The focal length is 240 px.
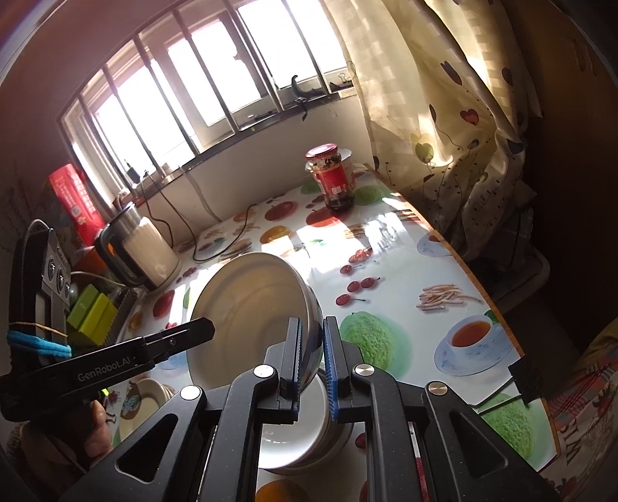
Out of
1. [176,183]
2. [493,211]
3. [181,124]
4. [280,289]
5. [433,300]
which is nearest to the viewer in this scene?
[280,289]

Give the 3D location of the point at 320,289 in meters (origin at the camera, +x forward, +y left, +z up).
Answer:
(0.351, -0.017, -0.040)

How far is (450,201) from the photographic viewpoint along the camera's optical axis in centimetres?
46.9

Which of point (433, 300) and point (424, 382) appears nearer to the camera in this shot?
point (424, 382)

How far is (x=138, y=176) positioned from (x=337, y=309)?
0.761 meters

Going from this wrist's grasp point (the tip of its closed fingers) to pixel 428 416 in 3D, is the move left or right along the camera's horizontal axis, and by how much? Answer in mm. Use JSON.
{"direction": "right", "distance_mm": 36}

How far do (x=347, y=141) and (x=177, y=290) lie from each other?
60.9cm

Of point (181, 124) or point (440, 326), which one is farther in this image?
point (181, 124)

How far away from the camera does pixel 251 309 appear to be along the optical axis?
0.577 feet

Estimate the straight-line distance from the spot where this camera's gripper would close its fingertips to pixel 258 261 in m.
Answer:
0.062

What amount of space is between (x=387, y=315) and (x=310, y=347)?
190mm

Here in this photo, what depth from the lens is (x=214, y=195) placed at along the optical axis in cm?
67.3

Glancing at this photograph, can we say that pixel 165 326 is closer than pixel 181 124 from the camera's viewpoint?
Yes

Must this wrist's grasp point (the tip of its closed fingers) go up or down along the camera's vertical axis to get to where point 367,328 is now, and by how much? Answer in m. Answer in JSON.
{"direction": "down", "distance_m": 0.043}

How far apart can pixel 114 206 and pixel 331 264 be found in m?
0.827

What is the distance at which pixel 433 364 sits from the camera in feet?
0.681

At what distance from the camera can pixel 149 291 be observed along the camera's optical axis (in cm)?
54.7

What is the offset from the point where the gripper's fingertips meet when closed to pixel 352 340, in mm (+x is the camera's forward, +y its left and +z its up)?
(141, -52, -57)

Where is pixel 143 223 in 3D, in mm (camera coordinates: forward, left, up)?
(500, 424, 100)

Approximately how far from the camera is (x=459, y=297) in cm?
24.5

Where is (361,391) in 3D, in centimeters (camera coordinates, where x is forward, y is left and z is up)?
(7.2, -1.8, -4.4)

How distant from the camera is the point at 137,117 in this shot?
48.6 centimetres

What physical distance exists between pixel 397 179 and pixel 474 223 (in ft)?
0.727

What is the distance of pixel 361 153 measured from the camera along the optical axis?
642 millimetres

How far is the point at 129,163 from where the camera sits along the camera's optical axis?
58.3 cm

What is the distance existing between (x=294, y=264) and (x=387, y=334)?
21.3cm

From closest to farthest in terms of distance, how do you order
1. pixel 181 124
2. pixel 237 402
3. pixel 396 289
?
pixel 237 402, pixel 396 289, pixel 181 124
